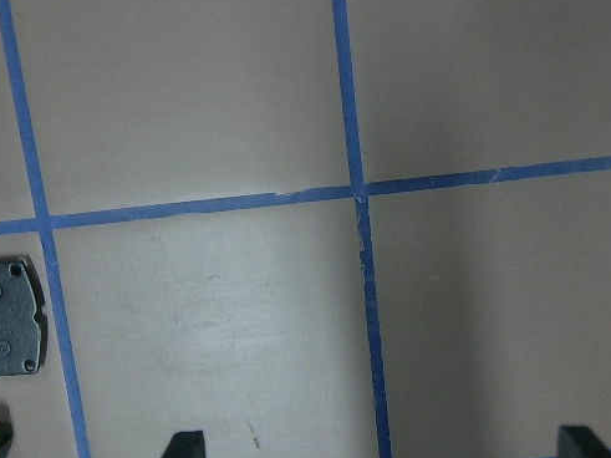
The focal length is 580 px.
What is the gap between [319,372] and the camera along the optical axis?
45.9 cm

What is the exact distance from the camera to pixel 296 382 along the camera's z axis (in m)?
0.461

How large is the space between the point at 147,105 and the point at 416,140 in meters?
0.202

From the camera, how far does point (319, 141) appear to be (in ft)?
1.424

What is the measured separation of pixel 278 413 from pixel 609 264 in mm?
287

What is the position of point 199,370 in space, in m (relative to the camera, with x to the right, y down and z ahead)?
(-0.084, 0.112, 0.461)

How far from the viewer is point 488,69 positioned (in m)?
0.423

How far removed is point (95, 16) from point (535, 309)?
398 millimetres

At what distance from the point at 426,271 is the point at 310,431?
0.160 m

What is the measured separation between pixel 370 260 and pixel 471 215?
3.34 inches

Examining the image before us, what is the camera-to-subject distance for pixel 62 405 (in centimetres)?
46.8

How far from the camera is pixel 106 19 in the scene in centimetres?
42.6

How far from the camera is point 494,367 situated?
455 millimetres

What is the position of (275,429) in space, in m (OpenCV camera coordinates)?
(-0.024, 0.162, 0.467)

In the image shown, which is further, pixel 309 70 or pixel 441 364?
pixel 441 364

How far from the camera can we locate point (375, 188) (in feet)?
1.436

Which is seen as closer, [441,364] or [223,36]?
[223,36]

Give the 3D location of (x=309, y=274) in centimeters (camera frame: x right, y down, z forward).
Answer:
(0.3, 3.5, 44.8)

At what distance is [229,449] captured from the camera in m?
0.470

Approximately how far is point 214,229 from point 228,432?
165mm
